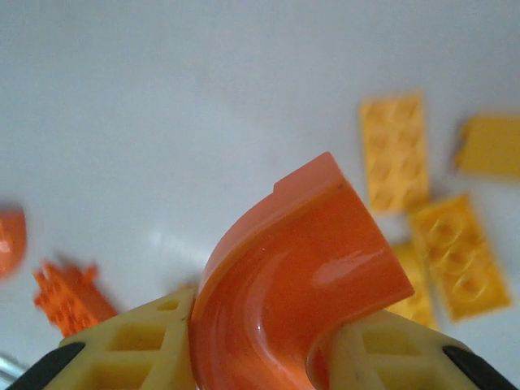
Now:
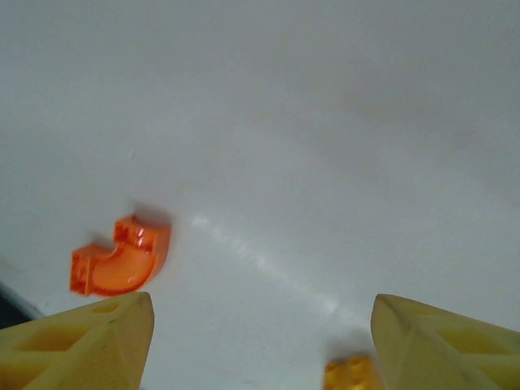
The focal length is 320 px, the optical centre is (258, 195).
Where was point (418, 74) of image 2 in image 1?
[159, 41]
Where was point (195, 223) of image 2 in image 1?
[40, 205]
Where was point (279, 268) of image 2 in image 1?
[109, 226]
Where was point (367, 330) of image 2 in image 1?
[186, 262]
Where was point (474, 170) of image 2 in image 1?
[219, 105]
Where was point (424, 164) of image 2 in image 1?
[184, 110]
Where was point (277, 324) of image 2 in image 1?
[121, 277]
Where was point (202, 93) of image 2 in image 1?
[19, 95]
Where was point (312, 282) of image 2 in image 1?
[135, 231]
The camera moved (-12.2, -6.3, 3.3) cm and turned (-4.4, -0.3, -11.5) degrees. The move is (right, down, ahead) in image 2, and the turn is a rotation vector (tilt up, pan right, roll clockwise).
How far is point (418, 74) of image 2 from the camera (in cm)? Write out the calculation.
In image 1: (159, 41)
Lens distortion: small
Corrected for the turn = (159, 41) rotated by (4.4, 0.3, 11.5) degrees = (193, -8)
Parallax in x = 193 − 418 = -225 px
Pixels from centre = 193 − 258 = -65 px
Depth = (focal length × move right − pixels from centre × move ahead) ÷ parallax = (320 × (-12.2) − (-65) × 3.3) ÷ (-225) = (-3904 − (-214.5)) ÷ (-225) = -3689.5 ÷ (-225) = 16.4 cm
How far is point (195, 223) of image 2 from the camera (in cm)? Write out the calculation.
In image 1: (40, 205)
Lens distortion: small
Corrected for the turn = (40, 205) rotated by (4.4, 0.3, 11.5) degrees = (46, 137)
Parallax in x = 46 − 195 = -149 px
Pixels from centre = 46 − 258 = -212 px
Depth = (focal length × move right − pixels from centre × move ahead) ÷ parallax = (320 × (-12.2) − (-212) × 3.3) ÷ (-149) = (-3904 − (-699.6)) ÷ (-149) = -3204.4 ÷ (-149) = 21.5 cm
